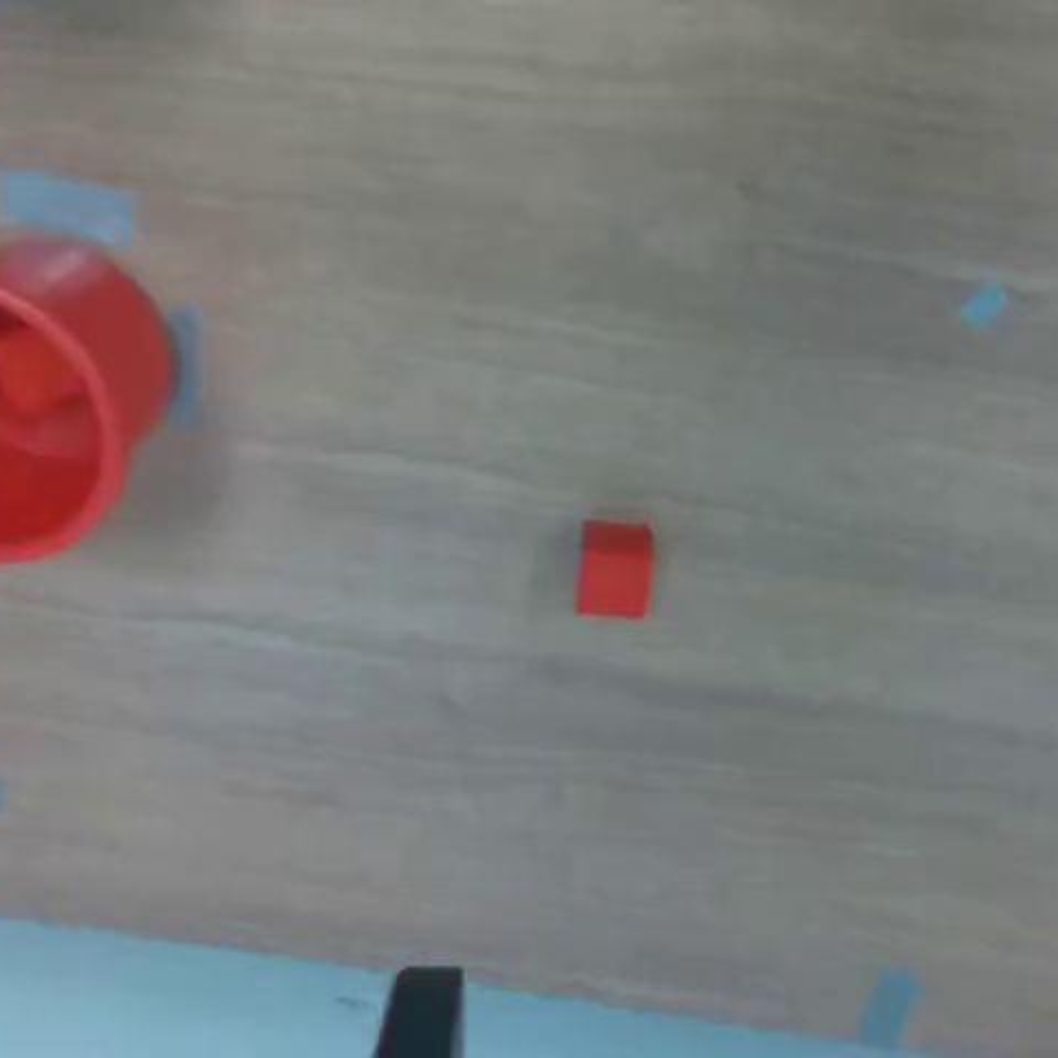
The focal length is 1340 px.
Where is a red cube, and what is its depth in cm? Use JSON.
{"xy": [620, 552], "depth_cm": 47.1}
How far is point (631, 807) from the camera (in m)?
0.546
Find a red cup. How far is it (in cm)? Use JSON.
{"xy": [16, 362], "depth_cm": 44.1}
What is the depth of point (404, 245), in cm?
45.1
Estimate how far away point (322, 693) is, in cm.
53.1
